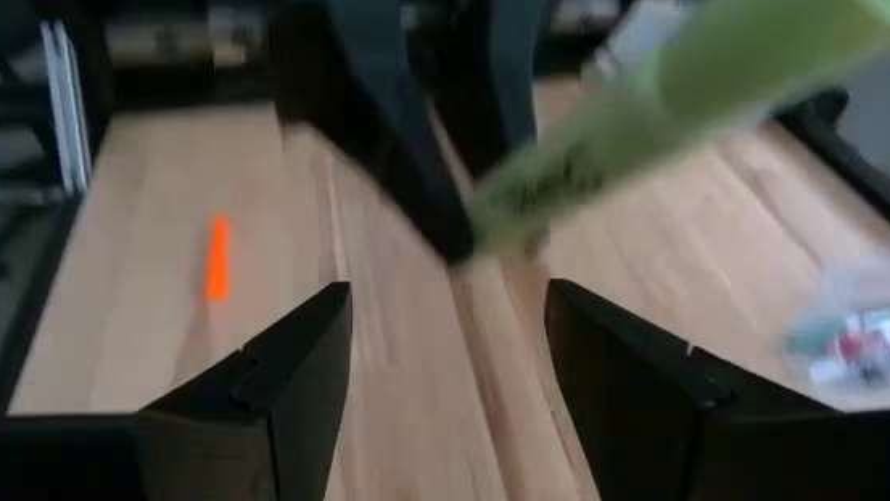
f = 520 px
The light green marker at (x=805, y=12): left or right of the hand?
right
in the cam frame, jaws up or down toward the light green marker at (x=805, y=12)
up
